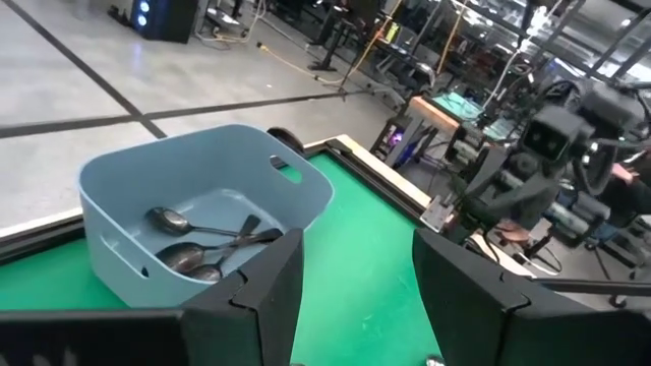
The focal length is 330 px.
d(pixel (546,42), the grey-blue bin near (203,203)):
186.3 inches
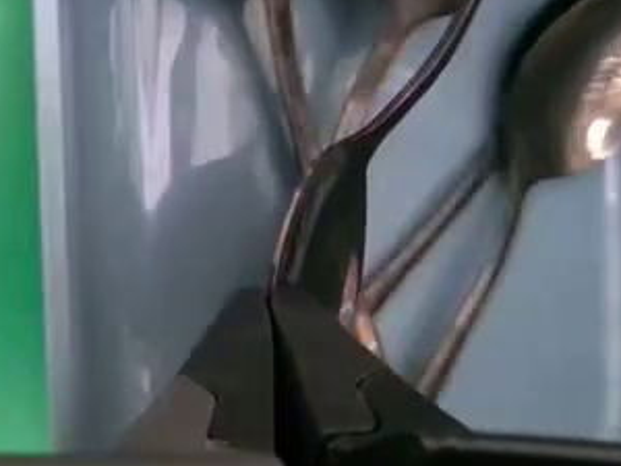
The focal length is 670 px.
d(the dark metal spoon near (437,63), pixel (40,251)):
4.2 inches
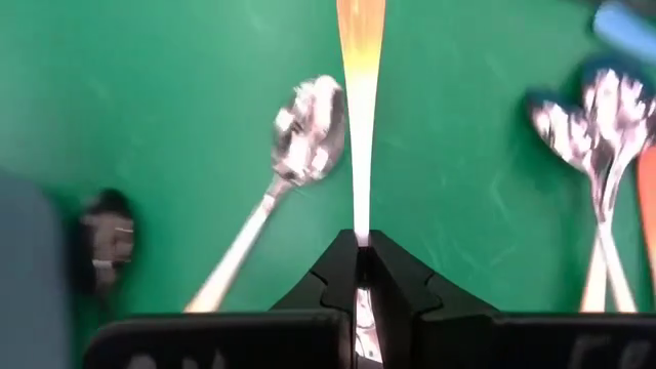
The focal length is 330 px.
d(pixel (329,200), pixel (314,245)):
0.9 inches
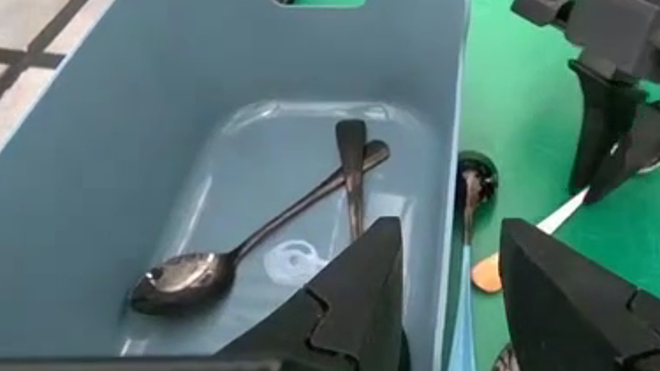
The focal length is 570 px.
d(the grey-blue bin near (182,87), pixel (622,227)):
10.7 inches
